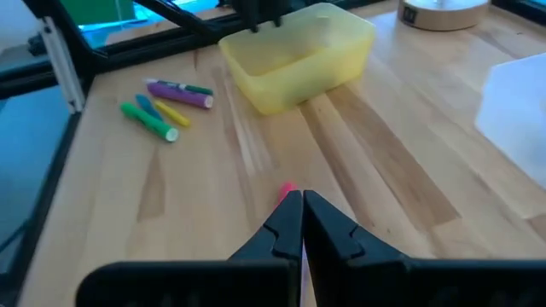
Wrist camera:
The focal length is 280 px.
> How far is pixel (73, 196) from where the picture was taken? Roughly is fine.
32 cm.
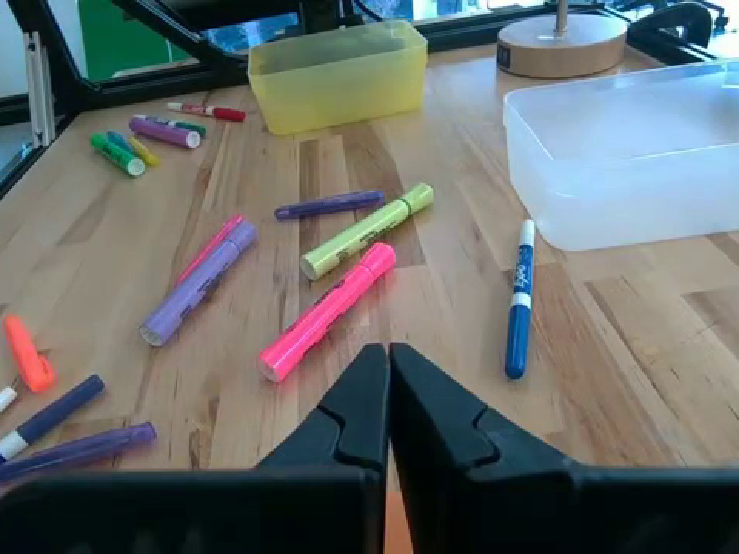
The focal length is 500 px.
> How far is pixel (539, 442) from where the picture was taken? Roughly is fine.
6 cm.
